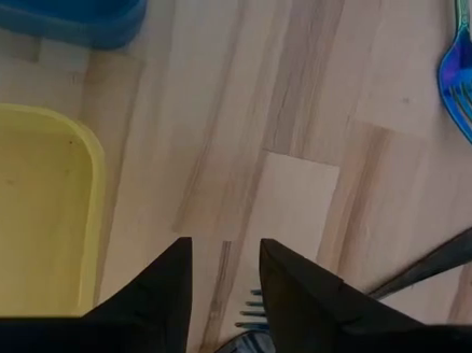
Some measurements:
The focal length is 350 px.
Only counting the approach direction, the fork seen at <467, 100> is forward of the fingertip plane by 3.8in.
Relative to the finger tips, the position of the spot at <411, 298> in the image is lower.
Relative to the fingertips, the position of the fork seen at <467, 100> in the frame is higher.
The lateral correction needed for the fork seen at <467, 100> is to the right.
